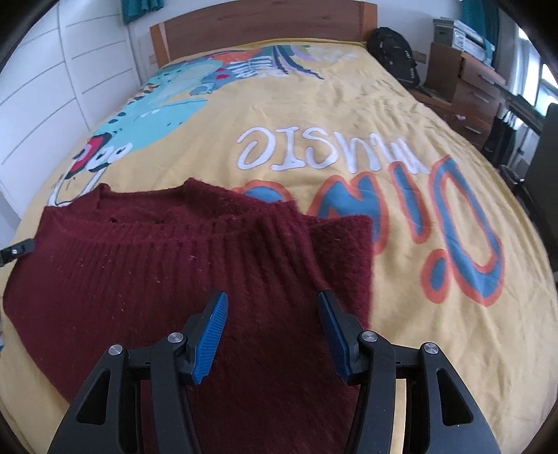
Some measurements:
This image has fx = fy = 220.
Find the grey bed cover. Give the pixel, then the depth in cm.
This photo doesn't show any grey bed cover.
Guess how far the bedspread at (x=349, y=104) is from the lens. Measure in cm.
Roughly 39.0 centimetres.
